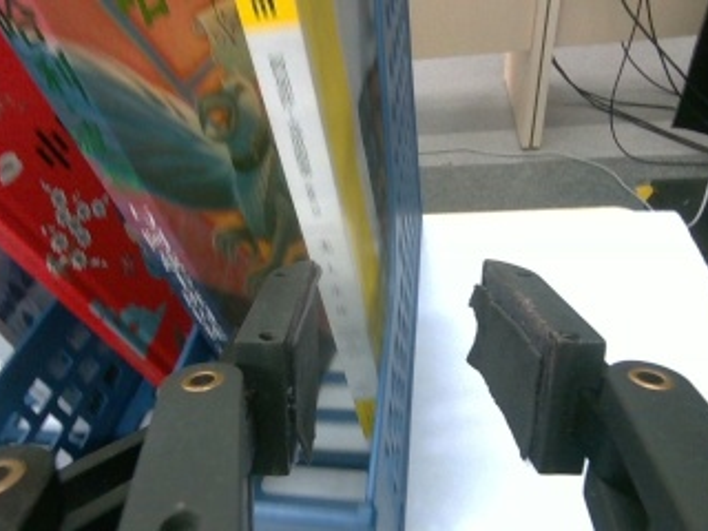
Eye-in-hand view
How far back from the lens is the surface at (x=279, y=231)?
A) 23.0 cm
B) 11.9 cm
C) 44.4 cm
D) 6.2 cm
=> A)
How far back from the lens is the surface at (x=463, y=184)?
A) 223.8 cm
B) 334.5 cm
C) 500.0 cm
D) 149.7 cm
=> D)
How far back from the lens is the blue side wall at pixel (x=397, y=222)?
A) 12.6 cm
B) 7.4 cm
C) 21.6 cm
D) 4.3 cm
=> C)
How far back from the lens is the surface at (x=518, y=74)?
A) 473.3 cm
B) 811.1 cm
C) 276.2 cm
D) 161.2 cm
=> D)
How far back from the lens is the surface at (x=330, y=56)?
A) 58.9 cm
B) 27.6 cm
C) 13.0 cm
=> C)
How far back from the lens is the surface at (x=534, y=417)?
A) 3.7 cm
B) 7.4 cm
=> B)
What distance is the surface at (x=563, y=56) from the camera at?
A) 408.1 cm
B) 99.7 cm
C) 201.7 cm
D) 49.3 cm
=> C)
